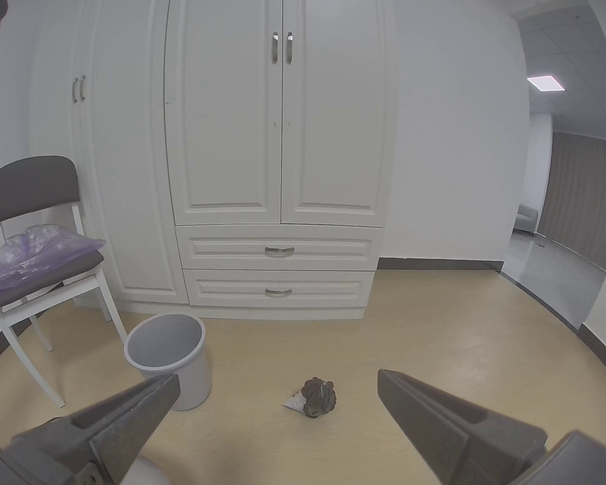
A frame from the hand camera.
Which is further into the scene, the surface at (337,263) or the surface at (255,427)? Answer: The surface at (337,263), by depth.
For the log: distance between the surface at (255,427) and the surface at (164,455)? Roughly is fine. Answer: Estimated: 268mm.
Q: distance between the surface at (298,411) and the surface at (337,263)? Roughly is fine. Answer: I get 544mm.
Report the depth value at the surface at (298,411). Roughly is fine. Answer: The surface at (298,411) sits about 517mm away.
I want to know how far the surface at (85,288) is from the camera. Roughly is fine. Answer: It's roughly 419mm from the lens.
